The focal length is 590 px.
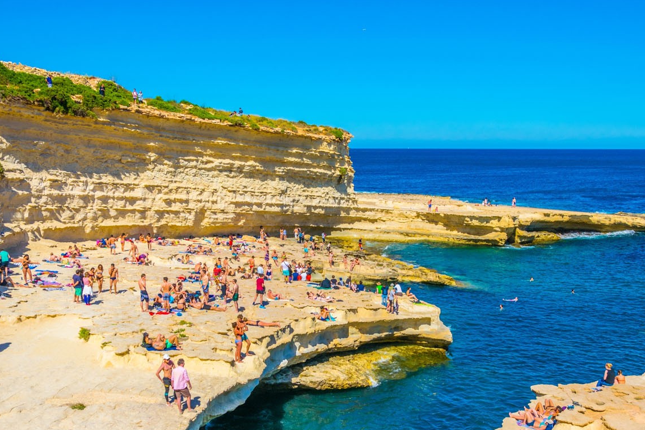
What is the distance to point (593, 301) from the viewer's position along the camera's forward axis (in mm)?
31709

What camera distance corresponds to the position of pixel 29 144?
3047 centimetres

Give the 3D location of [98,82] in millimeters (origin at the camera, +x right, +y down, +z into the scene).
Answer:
(-13437, -7926, 35941)

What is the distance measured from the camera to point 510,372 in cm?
2229

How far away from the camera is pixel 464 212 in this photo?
165 ft

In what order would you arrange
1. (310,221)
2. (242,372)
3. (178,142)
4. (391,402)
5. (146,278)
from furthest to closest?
1. (310,221)
2. (178,142)
3. (146,278)
4. (391,402)
5. (242,372)

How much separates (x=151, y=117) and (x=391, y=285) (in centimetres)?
1705

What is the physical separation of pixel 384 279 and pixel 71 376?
19.7 m

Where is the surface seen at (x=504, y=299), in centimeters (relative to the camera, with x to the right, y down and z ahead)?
(1000, 468, 3185)

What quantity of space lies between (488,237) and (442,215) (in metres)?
4.21

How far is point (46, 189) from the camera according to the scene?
101 ft

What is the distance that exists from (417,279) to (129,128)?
18580 mm

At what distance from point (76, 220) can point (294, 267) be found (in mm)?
12469

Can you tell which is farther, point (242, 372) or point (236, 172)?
point (236, 172)

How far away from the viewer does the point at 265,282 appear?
26552 mm

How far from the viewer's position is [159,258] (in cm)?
3016

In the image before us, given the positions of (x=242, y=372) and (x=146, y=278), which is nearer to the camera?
(x=242, y=372)

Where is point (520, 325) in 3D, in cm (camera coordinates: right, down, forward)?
(951, 530, 2772)

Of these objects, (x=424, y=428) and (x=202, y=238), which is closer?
(x=424, y=428)

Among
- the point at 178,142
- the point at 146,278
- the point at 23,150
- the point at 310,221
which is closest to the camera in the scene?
the point at 146,278

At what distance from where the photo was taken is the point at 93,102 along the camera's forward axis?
31698 mm

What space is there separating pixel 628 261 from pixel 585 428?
29697mm

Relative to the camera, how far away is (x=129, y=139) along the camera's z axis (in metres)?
34.0
